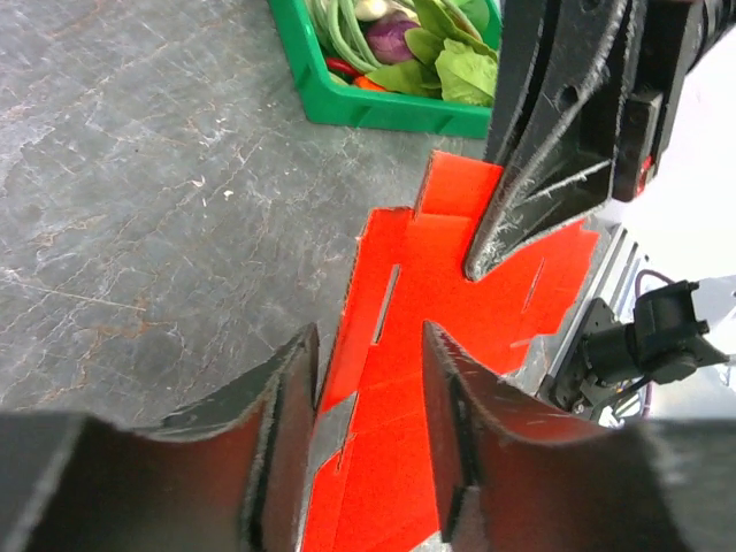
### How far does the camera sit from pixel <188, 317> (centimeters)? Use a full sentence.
The distance between the lens and pixel <188, 317> is 33 centimeters.

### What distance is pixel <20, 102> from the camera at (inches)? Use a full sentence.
Looking through the camera, pixel <20, 102> is about 13 inches away.

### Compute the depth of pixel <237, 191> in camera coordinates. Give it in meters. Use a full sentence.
The z-distance from the camera to pixel <237, 191> is 0.39 meters.

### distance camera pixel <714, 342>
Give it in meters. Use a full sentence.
Seen from the camera, pixel <714, 342> lies at a depth of 0.42 meters.

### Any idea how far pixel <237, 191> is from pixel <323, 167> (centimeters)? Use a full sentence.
The direct distance between pixel <237, 191> and pixel <323, 167> works out to 10 centimeters.

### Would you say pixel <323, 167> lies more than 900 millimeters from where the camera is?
No

